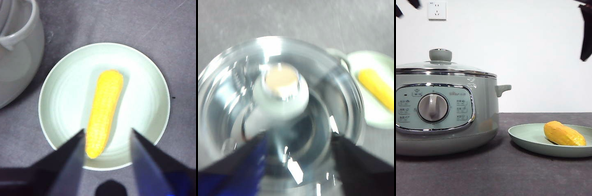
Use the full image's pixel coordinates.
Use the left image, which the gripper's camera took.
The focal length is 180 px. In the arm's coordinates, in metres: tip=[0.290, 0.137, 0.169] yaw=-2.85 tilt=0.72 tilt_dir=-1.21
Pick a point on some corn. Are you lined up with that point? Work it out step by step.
Corn: pixel (105, 112)
Where the gripper would land if it went straight down: (113, 149)
Error right in the image ≈ -0.010 m
Error up in the image ≈ 0.047 m
Image right, in the arm's axes = (cos(yaw), sin(yaw)) = (cos(-2.85), sin(-2.85)) = (-0.958, -0.287)
Image up, in the arm's axes = (-sin(yaw), cos(yaw)) = (0.287, -0.958)
Move = error right × image right + error up × image up = -0.010 × (-0.958, -0.287) + 0.047 × (0.287, -0.958) = (0.023, -0.042) m
Goal = tip + move = (0.290, 0.137) + (0.023, -0.042) = (0.313, 0.095) m
Distance to move = √(0.023² + (-0.042)²) = 0.048 m
Lined up (within 0.02 m)? 0.048 ≥ 0.02, so no
